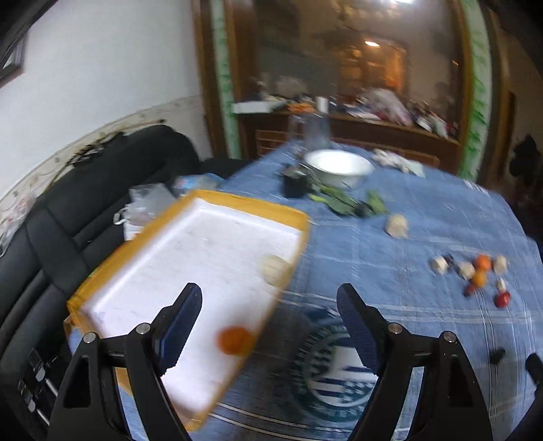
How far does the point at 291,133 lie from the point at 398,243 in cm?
40.8

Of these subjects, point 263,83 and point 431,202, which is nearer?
point 431,202

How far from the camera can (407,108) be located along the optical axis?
0.738 meters

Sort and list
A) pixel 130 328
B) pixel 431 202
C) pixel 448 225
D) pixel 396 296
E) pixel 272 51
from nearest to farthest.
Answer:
pixel 130 328
pixel 396 296
pixel 448 225
pixel 431 202
pixel 272 51

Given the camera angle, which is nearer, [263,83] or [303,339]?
[303,339]

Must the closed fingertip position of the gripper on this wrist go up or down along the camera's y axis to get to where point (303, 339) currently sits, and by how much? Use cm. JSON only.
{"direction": "down", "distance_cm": 8.5}

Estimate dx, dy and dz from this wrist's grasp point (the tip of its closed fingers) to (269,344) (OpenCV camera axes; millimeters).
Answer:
(0, 89, 71)

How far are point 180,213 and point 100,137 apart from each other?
0.960m

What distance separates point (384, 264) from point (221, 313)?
23.6cm

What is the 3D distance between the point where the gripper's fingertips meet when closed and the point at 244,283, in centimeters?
14.4

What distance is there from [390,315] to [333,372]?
100 mm

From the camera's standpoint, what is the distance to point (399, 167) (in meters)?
0.507

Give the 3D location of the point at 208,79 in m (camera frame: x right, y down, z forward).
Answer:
(-0.389, -0.951, 1.041)

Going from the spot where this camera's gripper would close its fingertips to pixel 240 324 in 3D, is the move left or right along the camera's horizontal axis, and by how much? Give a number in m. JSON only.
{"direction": "left", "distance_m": 0.033}

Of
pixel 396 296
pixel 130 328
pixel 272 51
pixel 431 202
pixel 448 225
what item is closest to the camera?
pixel 130 328

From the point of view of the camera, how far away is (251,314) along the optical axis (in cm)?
23.0

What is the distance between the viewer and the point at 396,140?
764mm

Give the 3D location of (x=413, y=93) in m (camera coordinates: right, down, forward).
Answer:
(0.720, -0.682, 0.693)

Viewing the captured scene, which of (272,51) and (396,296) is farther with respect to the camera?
(272,51)

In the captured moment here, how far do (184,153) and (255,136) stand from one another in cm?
42.7

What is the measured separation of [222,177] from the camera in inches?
41.41

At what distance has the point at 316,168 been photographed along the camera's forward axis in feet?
1.364

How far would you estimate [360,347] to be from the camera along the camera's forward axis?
0.238ft

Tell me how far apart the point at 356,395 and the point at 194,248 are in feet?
0.980

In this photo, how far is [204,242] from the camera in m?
0.325

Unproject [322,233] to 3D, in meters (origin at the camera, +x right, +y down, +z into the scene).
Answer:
(0.087, 0.006, 0.335)

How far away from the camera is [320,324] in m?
0.216
